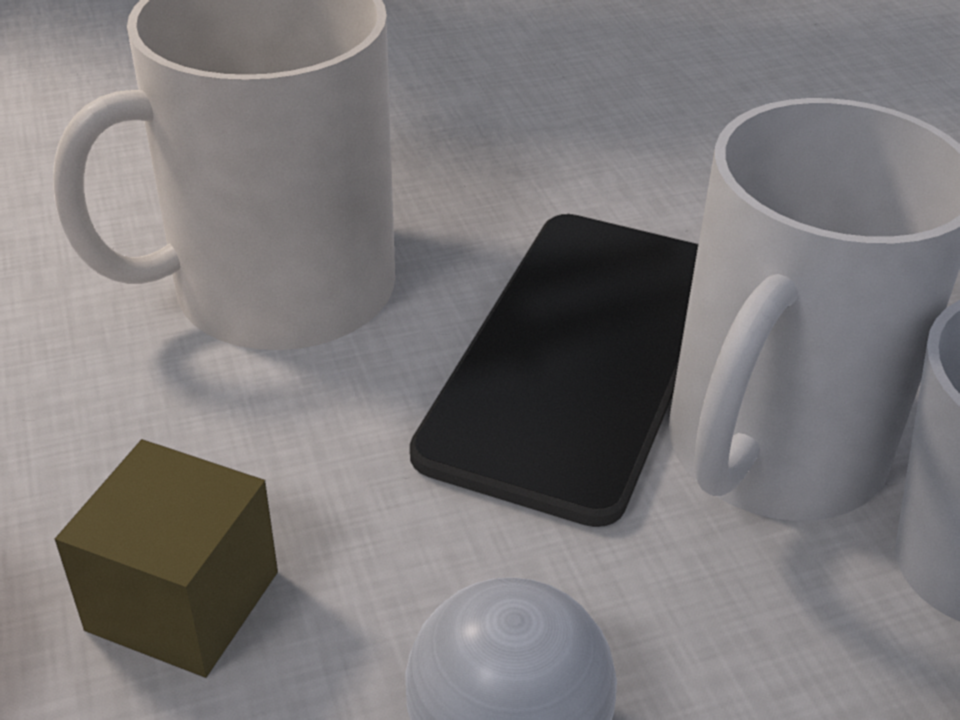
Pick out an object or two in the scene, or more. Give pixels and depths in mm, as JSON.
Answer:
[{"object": "phone", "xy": [566, 374], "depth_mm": 442}]

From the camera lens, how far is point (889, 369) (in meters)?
0.363

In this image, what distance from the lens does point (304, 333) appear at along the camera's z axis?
18.04 inches

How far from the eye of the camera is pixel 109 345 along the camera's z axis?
1.514 feet

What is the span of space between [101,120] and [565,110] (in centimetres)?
25.6

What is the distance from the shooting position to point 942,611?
0.376 metres

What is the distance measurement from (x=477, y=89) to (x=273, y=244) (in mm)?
214

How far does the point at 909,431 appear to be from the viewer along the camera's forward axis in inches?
17.14

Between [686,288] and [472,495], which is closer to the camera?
[472,495]

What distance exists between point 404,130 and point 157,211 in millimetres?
123

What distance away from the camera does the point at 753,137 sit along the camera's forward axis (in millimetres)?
384

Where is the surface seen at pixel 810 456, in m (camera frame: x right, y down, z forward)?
(0.102, 0.030, 0.383)

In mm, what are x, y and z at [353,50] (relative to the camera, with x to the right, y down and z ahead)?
(-41, -101, 402)

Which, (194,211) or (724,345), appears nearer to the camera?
(724,345)

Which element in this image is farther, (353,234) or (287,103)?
(353,234)

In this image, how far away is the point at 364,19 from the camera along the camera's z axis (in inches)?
17.45

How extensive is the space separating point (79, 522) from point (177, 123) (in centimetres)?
13.8

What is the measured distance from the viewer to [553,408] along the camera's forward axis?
16.88 inches
